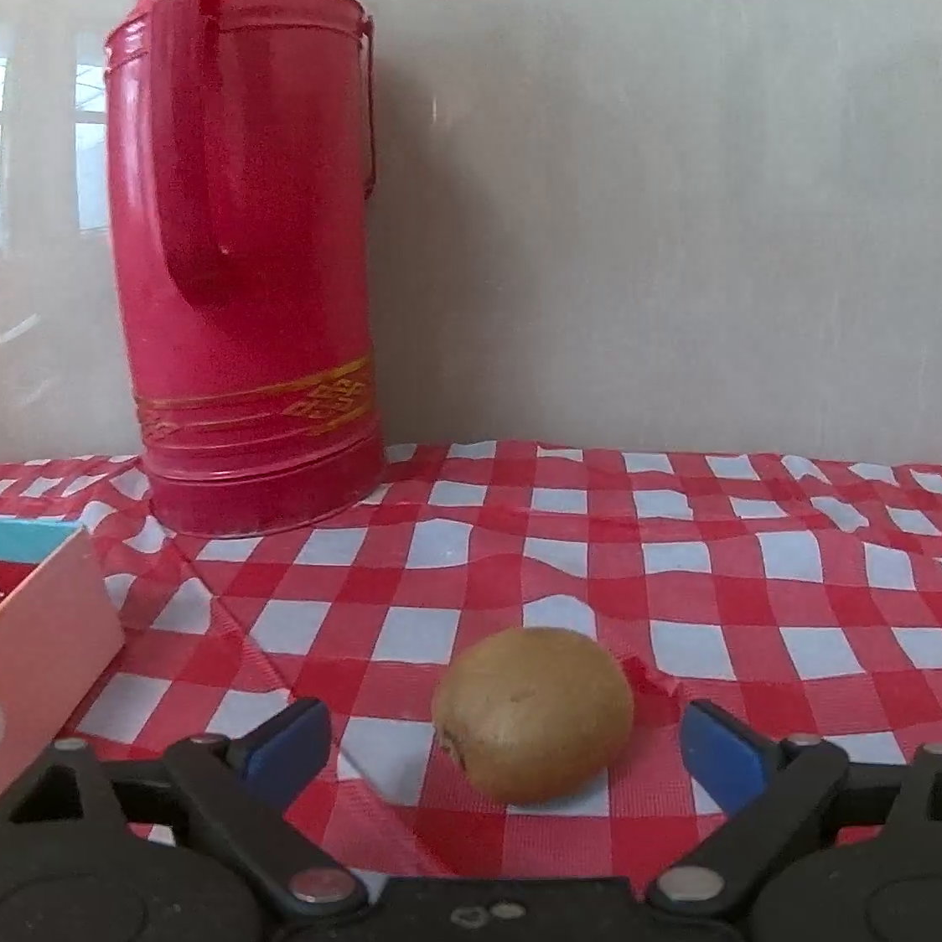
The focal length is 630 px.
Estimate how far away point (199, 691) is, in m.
0.211
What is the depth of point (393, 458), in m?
0.392
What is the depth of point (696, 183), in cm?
33.6
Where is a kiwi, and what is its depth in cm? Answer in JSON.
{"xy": [531, 710], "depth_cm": 15.8}
